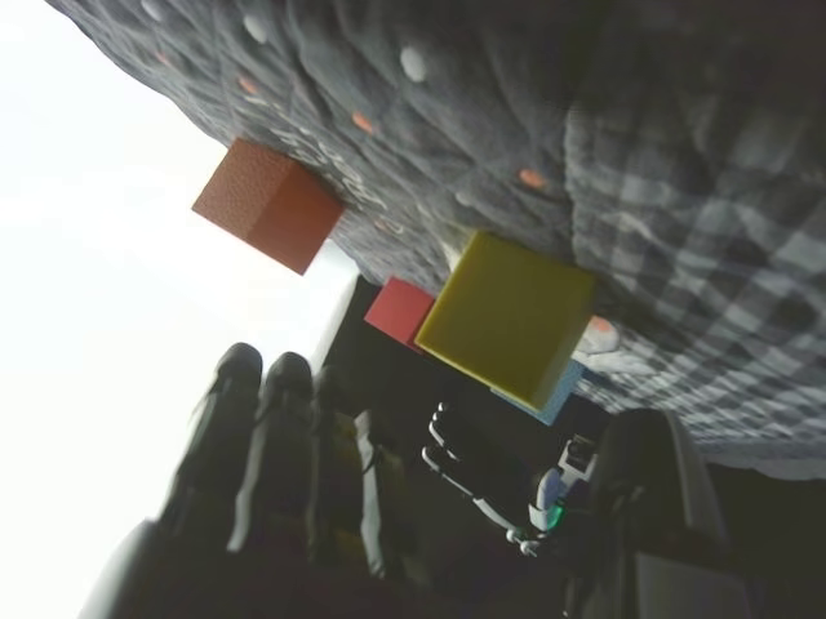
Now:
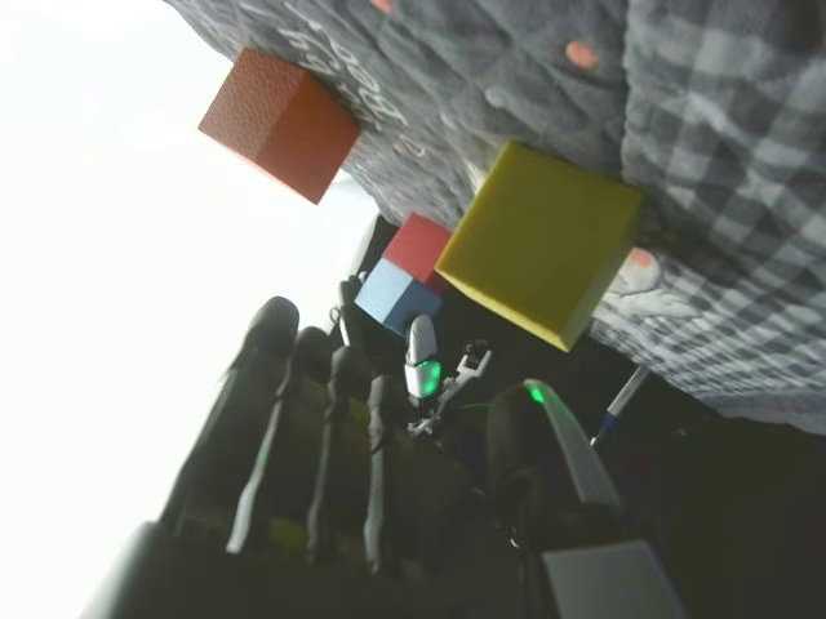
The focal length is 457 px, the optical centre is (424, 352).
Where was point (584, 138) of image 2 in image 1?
[540, 234]
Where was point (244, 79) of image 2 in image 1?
[236, 166]
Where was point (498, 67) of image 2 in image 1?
[466, 179]
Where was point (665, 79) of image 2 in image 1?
[599, 200]
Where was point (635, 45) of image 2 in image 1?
[573, 178]
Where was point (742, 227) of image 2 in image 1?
[678, 309]
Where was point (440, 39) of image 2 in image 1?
[416, 157]
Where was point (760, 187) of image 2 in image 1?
[687, 280]
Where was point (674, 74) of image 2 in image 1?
[606, 198]
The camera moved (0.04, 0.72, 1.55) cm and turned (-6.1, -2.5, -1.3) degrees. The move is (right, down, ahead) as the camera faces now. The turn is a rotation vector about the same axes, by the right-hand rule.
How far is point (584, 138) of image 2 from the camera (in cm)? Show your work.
In image 1: (540, 234)
Lens distortion: too large to triangulate
Estimated depth ≈ 11.9 cm
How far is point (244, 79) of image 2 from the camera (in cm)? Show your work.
In image 1: (236, 166)
Lens distortion: too large to triangulate
Estimated depth ≈ 21.5 cm
